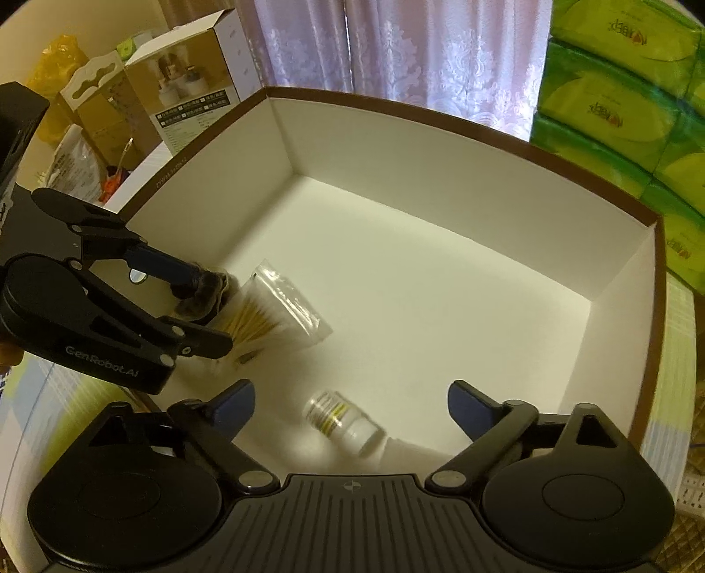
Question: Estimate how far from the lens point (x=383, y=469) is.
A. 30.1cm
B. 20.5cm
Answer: B.

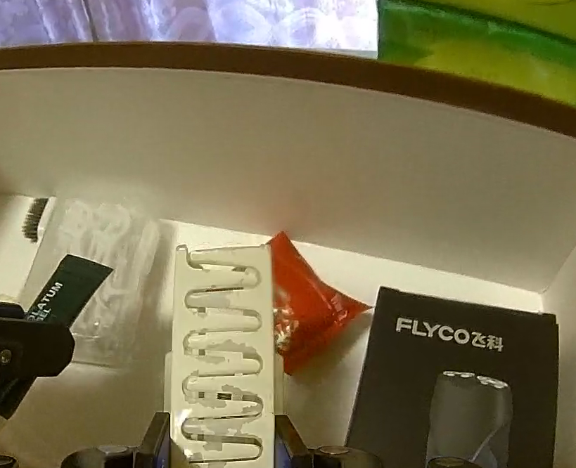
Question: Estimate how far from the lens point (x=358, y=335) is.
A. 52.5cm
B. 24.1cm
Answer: B.

